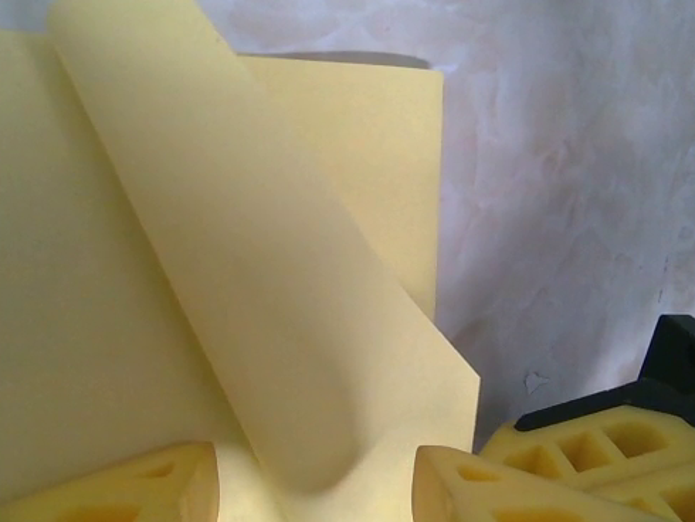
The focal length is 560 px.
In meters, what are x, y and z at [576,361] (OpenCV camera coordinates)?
(0.080, 0.035, 0.200)

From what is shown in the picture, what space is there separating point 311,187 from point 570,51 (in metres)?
0.12

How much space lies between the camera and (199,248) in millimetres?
79

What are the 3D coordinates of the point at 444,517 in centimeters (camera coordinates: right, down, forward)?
(1.3, 3.4, 7.5)

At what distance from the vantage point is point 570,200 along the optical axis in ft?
0.58

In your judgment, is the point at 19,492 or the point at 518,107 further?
the point at 518,107

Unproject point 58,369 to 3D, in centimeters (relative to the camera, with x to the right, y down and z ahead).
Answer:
(-4.0, 1.5, 7.4)

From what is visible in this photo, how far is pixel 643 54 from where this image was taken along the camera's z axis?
0.20 meters

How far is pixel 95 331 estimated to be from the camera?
7.7 centimetres

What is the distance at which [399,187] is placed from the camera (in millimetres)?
120

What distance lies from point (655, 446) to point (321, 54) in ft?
0.37

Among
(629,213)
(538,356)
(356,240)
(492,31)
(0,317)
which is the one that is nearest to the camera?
(0,317)

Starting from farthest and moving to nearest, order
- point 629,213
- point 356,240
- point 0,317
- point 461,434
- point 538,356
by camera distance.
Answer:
point 629,213, point 538,356, point 461,434, point 356,240, point 0,317

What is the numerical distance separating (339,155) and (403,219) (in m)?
0.02

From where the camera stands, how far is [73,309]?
74 millimetres

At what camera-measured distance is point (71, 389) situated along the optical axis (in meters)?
0.08

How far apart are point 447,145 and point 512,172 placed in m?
0.03

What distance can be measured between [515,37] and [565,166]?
4.6 centimetres

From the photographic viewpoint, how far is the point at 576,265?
0.619ft

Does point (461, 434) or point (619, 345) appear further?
point (619, 345)

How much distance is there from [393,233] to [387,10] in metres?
0.04

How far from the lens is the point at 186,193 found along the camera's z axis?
0.08 meters

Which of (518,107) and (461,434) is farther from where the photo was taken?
(518,107)
